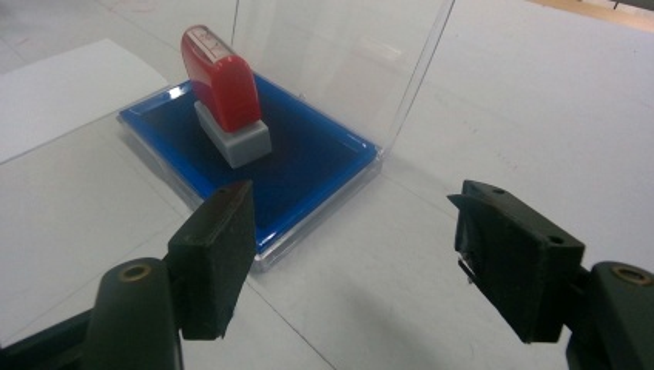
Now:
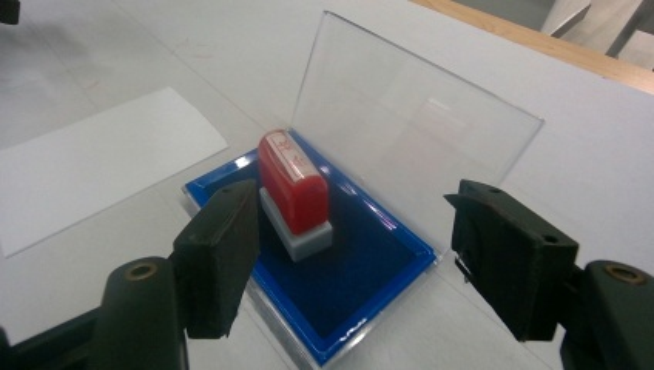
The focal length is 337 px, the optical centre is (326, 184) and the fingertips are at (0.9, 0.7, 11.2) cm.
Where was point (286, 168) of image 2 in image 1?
[206, 53]
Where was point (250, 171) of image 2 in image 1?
[187, 97]
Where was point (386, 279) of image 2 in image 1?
[327, 175]
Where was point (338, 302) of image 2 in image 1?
[278, 199]
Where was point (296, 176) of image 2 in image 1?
[216, 57]
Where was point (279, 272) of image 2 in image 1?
[218, 179]
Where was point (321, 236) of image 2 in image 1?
[257, 137]
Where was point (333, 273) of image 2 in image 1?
[273, 174]
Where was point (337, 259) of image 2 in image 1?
[276, 163]
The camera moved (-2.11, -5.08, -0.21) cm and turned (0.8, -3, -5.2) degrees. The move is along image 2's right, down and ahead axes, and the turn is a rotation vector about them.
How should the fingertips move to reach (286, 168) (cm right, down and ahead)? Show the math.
Same point in image 1: (206, 53)
Lens distortion: small
With the camera's turn undone = (206, 53) rotated by (-0.8, 3, 5.2) degrees = (238, 51)
Parallax in y = 51 - 168 = -117 px
Pixels from centre = 51 - 184 = -133 px
Depth = (focal length · move down - pixels from centre · move ahead) / parallax = (337 · (-5.08) - (-133) · (-0.21)) / (-117) = (-1711.96 - 27.93) / (-117) = -1739.89 / (-117) = 14.9 cm
Right of the camera = (x - centre x) · depth / focal length = (286 - 326) · 14.9 / 337 = -1.8 cm
Down from the camera = (y - centre y) · depth / focal length = (168 - 184) · 14.9 / 337 = -0.7 cm
Offset = (right, down, depth) - fingertips = (-1.8, -0.7, 14.9) - (0.9, 0.7, 11.2) = (-2.7, -1.4, 3.7) cm
If I closed now, would that point be between the fingertips? no
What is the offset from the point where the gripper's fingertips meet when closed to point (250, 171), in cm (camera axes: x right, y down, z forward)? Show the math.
Same point in image 1: (187, 97)
Lens distortion: small
With the camera's turn undone = (187, 97) rotated by (-0.8, 3, 5.2) degrees = (216, 92)
Parallax in y = 92 - 171 = -79 px
Pixels from centre = 92 - 184 = -92 px
Depth = (focal length · move down - pixels from centre · move ahead) / parallax = (337 · (-5.08) - (-92) · (-0.21)) / (-79) = (-1711.96 - 19.32) / (-79) = -1731.28 / (-79) = 21.9 cm
Right of the camera = (x - centre x) · depth / focal length = (250 - 326) · 21.9 / 337 = -4.9 cm
Down from the camera = (y - centre y) · depth / focal length = (171 - 184) · 21.9 / 337 = -0.8 cm
Offset = (right, down, depth) - fingertips = (-4.9, -0.8, 21.9) - (0.9, 0.7, 11.2) = (-5.8, -1.5, 10.7) cm
If I closed now, would that point be between the fingertips? no
